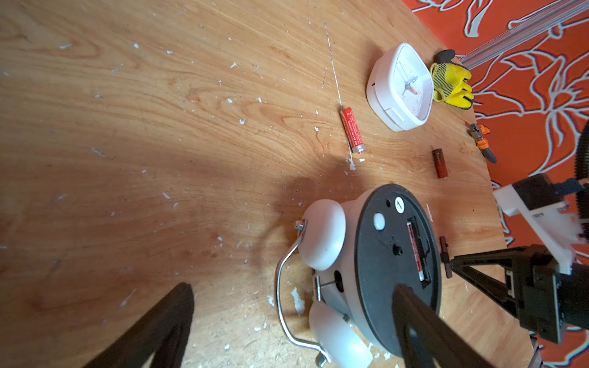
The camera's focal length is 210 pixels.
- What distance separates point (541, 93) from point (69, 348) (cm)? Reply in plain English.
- Just about 89.8 cm.
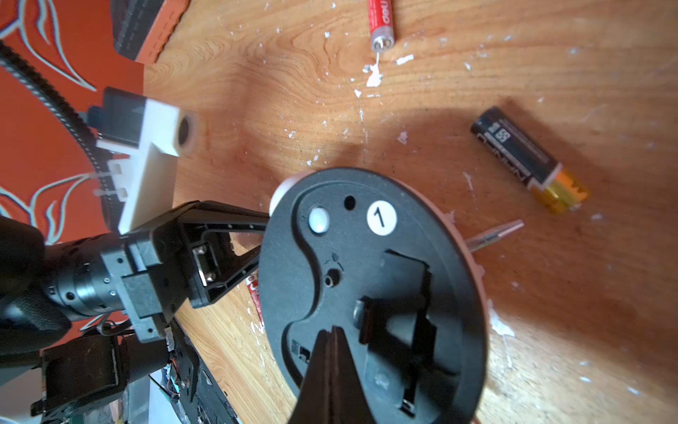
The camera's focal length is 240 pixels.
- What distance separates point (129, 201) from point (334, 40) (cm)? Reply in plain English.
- Just about 17.1 cm.
